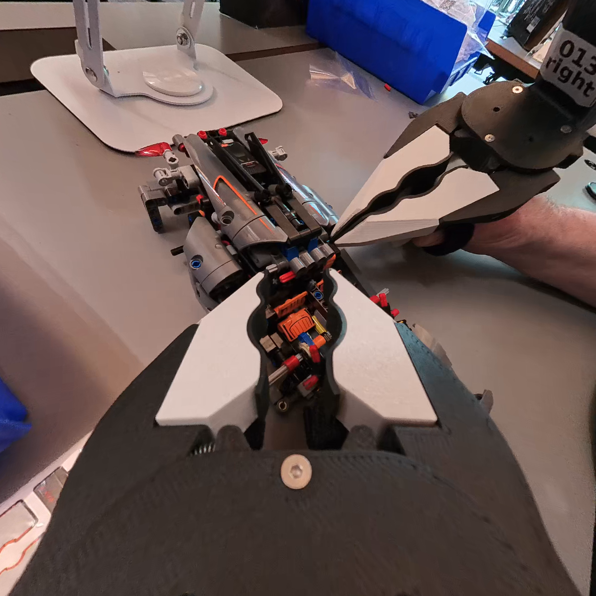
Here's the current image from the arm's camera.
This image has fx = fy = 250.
The camera sees the spot at 554,147 at a depth of 15.0 centimetres.
From where the picture was taken, the spot at 161,61 is about 30.2 centimetres away.
The spot at 156,314 is at a depth of 17.0 centimetres.
